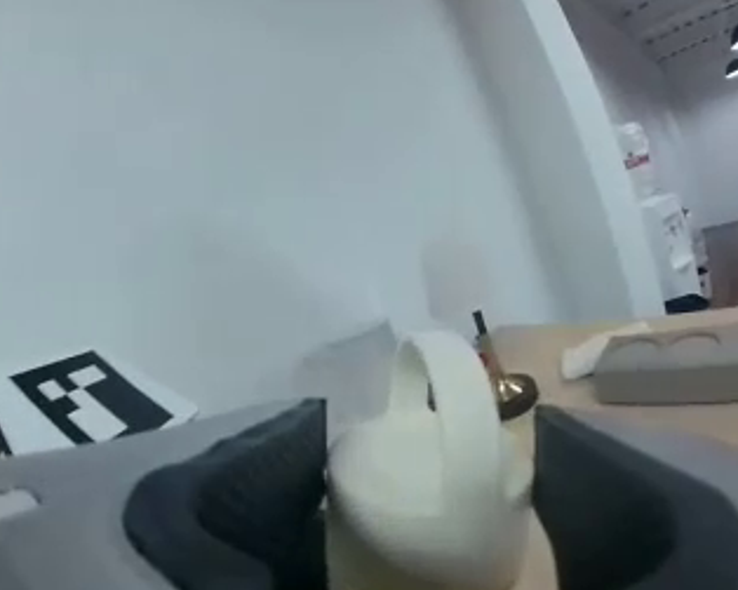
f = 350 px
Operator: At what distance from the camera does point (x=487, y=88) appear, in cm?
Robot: 116.0 cm
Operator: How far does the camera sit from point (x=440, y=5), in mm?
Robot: 1063 mm
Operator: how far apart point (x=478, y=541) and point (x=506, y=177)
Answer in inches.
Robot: 49.9 in
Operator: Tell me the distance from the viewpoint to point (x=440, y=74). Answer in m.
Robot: 1.020 m
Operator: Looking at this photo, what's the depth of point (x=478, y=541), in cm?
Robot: 7.7 cm
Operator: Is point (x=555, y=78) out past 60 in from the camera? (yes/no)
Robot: No
